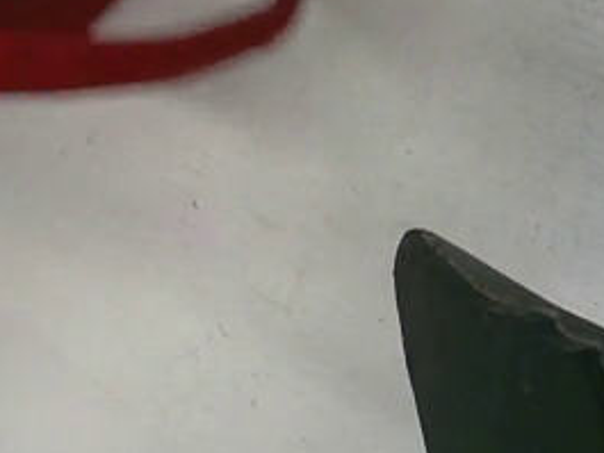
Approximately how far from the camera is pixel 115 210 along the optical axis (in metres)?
0.422

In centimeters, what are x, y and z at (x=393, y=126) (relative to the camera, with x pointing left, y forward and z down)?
(-3.5, 35.3, -3.9)

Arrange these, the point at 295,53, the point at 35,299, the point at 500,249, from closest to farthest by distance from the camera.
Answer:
the point at 500,249
the point at 295,53
the point at 35,299

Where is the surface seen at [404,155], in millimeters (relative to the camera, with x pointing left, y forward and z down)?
(-39, 353, -28)

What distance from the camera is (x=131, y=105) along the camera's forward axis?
411 mm

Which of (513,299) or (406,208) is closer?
(513,299)

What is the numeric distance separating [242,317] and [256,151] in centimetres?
7.3

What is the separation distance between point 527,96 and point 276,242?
118 millimetres

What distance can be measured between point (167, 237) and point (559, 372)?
0.328m

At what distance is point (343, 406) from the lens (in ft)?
1.236

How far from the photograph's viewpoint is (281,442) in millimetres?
392

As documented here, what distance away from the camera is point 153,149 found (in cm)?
40.8

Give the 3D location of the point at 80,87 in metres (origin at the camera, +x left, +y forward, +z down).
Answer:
(0.054, 0.211, -0.034)

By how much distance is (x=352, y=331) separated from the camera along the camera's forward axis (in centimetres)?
37.2

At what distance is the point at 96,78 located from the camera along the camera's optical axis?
21.1cm

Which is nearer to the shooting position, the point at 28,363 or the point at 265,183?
the point at 265,183

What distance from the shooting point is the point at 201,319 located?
0.405 m

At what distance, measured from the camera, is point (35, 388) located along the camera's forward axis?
458 millimetres

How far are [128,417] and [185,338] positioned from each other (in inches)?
2.15

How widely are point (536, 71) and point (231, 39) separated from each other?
0.446 feet

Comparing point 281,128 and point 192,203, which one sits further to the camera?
point 192,203

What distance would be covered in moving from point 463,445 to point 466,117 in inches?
9.11

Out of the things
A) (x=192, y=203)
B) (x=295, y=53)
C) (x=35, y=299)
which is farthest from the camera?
(x=35, y=299)
